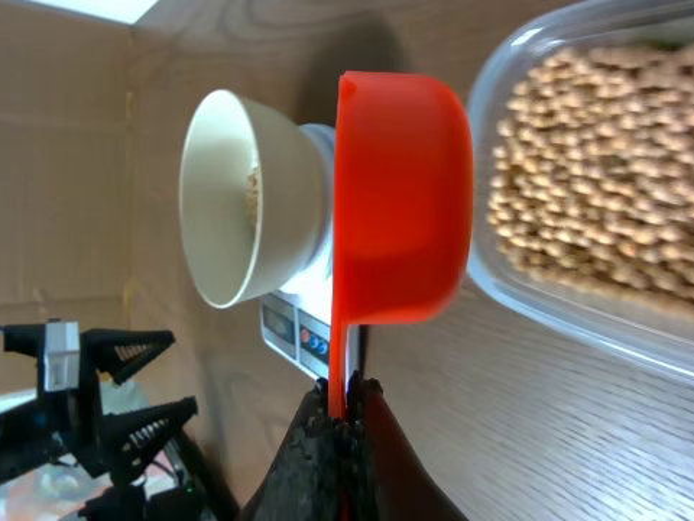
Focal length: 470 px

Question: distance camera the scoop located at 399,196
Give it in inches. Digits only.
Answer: 3.5

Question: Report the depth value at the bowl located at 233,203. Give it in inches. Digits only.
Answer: 17.3

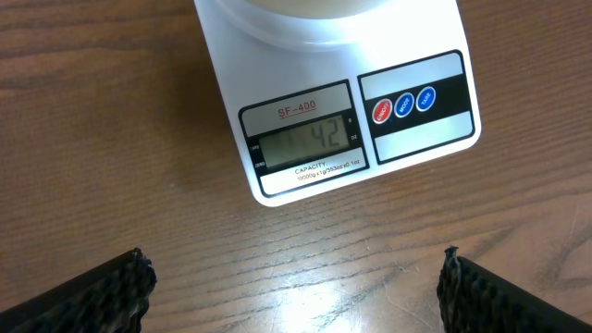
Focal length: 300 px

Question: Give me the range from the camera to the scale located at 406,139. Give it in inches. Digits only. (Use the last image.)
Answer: 7.3

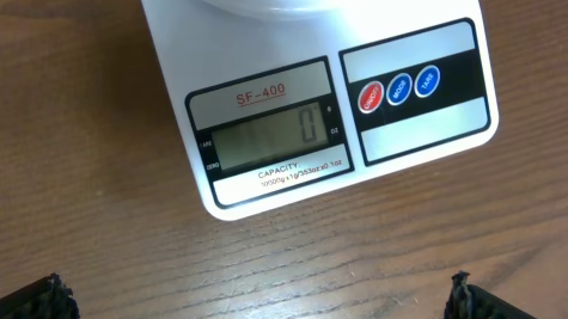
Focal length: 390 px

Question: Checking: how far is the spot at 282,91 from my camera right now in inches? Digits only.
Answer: 7.1

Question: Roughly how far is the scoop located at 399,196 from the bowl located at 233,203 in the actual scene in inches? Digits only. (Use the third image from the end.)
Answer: 14.7

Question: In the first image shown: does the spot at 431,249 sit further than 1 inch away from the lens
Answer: yes

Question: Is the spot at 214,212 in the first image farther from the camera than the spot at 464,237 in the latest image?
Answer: yes

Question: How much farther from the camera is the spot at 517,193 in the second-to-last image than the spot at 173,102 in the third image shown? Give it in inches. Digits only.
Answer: 1.5

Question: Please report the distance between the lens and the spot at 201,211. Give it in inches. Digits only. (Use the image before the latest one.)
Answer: 7.5

